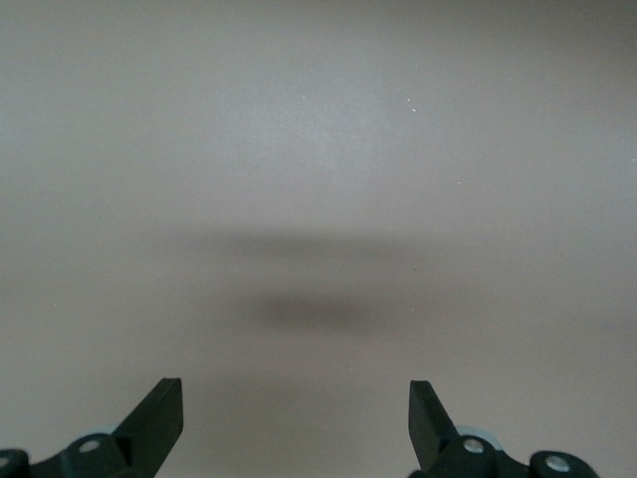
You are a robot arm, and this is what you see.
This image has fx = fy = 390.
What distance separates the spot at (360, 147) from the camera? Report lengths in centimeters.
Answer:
Its depth is about 43.9 centimeters.
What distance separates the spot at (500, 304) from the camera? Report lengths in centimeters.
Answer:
Its depth is about 46.9 centimeters.
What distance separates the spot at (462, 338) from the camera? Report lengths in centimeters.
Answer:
Its depth is about 47.6 centimeters.
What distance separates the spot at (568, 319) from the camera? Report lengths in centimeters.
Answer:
Its depth is about 47.1 centimeters.
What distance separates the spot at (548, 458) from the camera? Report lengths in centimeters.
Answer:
Its depth is about 8.8 centimeters.
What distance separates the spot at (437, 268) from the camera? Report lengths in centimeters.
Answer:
Its depth is about 46.2 centimeters.
